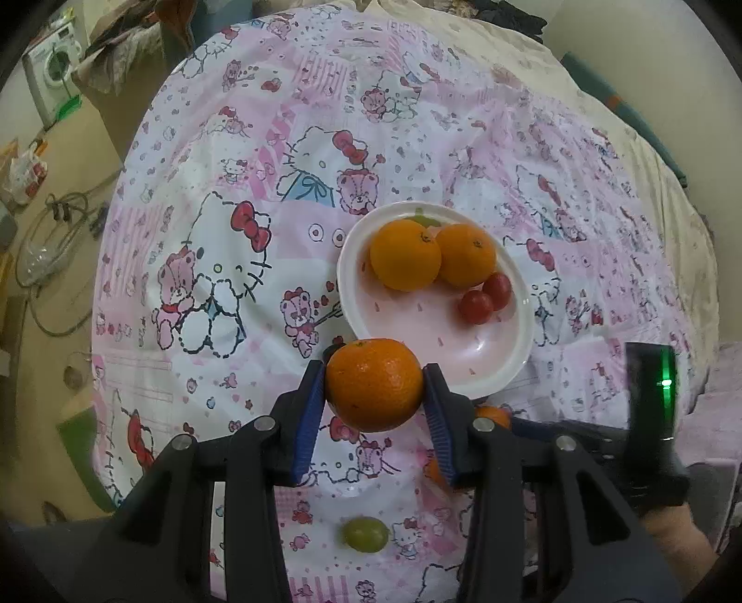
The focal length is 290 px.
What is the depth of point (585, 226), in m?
0.35
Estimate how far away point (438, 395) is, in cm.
9.0
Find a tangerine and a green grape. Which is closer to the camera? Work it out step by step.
Tangerine: pixel (467, 247), depth ≈ 23.9 cm
Green grape: pixel (367, 535), depth ≈ 14.6 cm
Comparison: 14.6 < 23.9
Closer: green grape
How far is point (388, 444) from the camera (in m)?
0.20
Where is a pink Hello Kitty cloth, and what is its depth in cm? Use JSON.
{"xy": [302, 120], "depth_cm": 30.1}
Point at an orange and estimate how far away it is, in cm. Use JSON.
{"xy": [372, 377], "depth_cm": 10.1}
